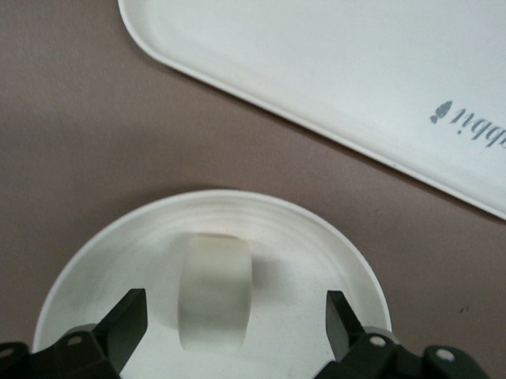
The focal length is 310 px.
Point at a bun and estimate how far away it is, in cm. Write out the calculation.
Location: (213, 293)
Edge pixels: (212, 349), (218, 235)
Size in the image = √((218 - 212)² + (349 - 235)²) = 114 px
Physical size ≈ 5.8 cm
Depth = focal length × physical size / size in the image = 310 × 5.8 / 114 = 15.8 cm
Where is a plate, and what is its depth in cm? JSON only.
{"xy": [118, 261], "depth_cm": 16.8}
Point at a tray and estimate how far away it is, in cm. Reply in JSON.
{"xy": [340, 72], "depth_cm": 17.4}
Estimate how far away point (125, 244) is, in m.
0.165
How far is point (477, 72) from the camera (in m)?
0.182
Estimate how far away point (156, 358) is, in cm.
18.6
